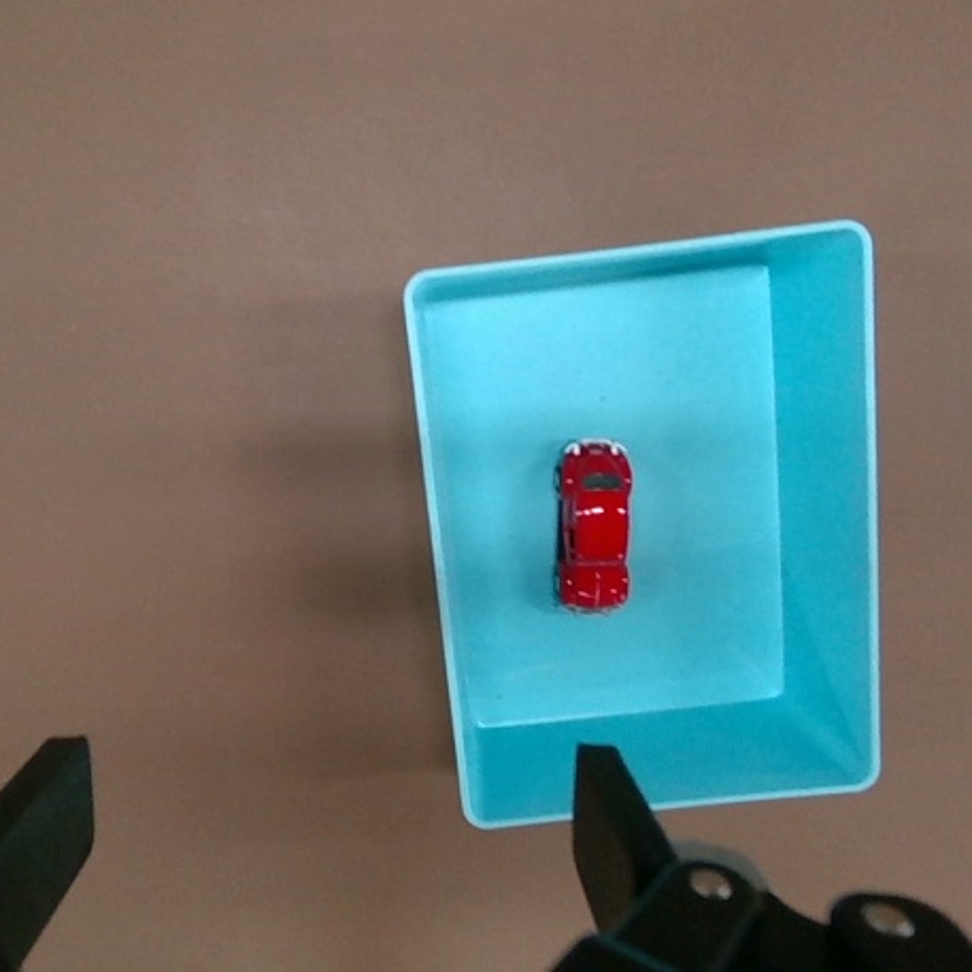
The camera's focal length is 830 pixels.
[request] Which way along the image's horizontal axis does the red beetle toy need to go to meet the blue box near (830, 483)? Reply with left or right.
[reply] right
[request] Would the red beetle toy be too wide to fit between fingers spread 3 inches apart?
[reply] no
